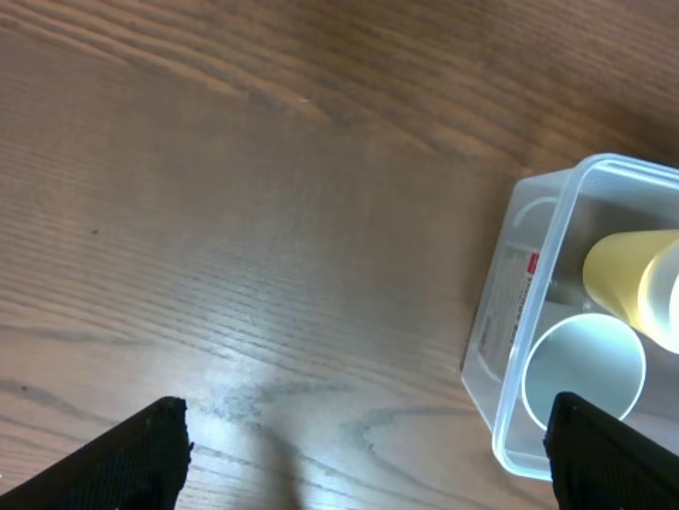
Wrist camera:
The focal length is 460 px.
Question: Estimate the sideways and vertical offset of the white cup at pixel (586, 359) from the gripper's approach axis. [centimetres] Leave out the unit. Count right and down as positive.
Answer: (14.8, 11.9)

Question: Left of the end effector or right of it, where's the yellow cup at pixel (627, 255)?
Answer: right

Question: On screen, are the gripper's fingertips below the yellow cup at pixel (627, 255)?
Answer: yes

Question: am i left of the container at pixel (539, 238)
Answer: yes

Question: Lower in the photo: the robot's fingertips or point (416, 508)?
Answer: point (416, 508)

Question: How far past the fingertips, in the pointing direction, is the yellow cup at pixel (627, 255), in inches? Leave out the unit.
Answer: 7.6

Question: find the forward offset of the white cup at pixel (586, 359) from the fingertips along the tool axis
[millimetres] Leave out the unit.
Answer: 167

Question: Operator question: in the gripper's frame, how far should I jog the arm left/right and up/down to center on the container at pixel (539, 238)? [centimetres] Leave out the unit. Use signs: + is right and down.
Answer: (10.6, 3.6)

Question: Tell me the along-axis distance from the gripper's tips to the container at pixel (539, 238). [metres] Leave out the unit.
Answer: 0.173

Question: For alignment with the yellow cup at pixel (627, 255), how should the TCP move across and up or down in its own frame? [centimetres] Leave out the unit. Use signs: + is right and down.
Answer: (17.3, 5.7)

